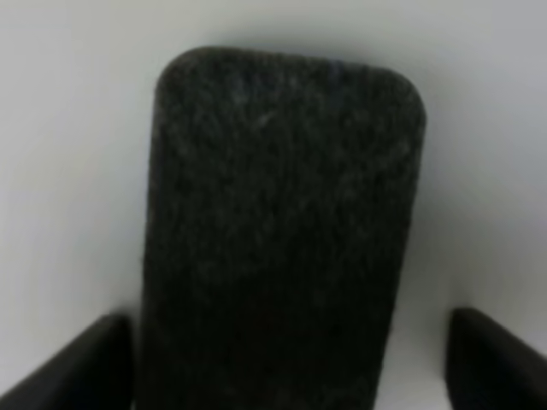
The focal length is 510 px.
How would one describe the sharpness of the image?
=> Blurry and low in detail.
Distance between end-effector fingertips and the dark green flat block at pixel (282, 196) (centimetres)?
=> 3.6 cm
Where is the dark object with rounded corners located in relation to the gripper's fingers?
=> The dark object is between the two gripper fingers.
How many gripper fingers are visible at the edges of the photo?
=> Two gripper fingers.
